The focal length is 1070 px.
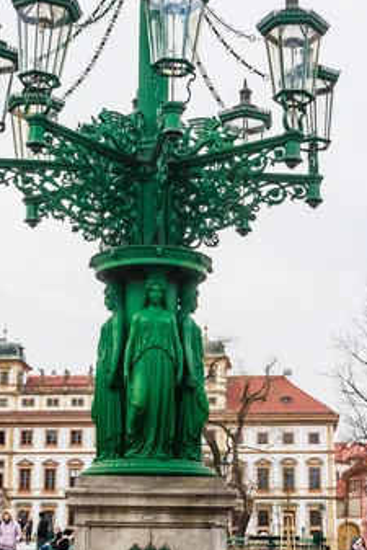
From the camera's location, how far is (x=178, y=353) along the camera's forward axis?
8.08 metres

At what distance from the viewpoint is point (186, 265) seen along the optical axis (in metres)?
8.34

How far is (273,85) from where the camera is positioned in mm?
8166

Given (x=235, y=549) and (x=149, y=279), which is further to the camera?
(x=235, y=549)

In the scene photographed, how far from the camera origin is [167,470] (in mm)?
7808

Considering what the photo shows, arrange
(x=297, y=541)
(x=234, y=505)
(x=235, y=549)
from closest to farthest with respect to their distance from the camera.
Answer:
(x=234, y=505)
(x=235, y=549)
(x=297, y=541)

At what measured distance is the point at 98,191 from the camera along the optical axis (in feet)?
27.9

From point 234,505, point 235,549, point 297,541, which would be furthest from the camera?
point 297,541

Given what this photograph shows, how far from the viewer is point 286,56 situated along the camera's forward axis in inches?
317

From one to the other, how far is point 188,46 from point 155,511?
329cm

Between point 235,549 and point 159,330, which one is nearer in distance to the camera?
point 159,330

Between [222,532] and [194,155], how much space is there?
283cm

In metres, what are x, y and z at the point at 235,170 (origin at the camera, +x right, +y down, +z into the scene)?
(0.41, -0.82, 8.31)

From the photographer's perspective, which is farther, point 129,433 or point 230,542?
point 230,542

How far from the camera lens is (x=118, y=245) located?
29.1 ft

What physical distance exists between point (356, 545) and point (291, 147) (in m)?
14.8

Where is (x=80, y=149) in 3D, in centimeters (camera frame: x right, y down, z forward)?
(-79, -97, 824)

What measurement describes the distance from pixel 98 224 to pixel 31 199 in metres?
0.70

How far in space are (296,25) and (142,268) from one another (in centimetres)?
220

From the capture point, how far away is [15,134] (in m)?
9.55

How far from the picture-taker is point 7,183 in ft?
27.3

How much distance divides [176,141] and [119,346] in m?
1.71

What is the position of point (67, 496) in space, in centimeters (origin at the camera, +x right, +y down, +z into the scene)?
(-85, 163, 790)
